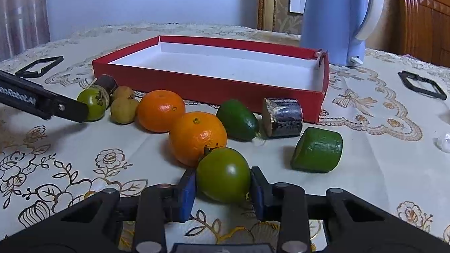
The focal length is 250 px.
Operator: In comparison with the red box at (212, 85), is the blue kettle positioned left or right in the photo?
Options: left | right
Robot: right
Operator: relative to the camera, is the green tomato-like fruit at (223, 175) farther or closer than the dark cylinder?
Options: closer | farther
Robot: closer
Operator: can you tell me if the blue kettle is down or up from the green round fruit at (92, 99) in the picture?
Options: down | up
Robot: up
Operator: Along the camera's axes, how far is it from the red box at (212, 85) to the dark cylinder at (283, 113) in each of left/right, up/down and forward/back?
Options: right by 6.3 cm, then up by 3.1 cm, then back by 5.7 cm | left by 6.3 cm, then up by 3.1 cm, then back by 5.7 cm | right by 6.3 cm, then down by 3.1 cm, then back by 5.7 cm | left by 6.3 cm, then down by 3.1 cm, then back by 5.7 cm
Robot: right by 6.3 cm, then down by 3.1 cm, then back by 5.7 cm
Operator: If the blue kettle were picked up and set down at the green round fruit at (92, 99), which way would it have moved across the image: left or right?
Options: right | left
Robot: left
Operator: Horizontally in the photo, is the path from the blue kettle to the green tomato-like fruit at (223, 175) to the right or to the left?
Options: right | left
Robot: left
